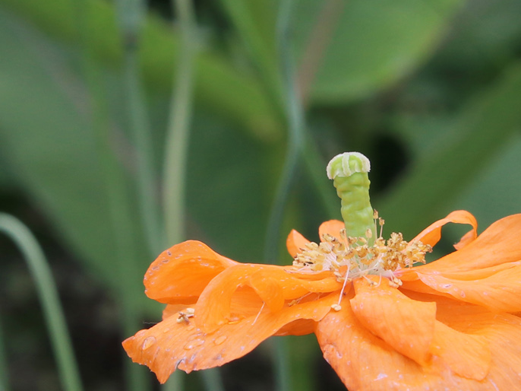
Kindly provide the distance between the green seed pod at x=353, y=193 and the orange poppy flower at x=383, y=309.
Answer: 2.2 centimetres.
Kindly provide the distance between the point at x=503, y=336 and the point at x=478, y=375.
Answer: 0.8 centimetres.
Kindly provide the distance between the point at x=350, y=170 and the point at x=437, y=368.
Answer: 3.3 centimetres.
